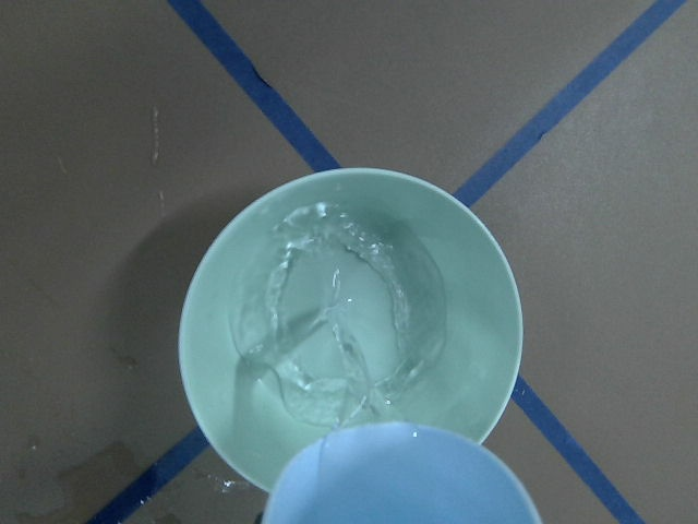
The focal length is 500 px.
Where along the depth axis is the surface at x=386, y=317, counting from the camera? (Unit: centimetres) 21.4
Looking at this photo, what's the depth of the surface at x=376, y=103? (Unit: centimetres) 21.2
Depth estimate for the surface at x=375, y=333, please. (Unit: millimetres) 214
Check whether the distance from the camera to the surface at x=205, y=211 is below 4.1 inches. No
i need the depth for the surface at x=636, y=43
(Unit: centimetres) 22.8
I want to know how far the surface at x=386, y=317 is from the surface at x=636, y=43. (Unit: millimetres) 169
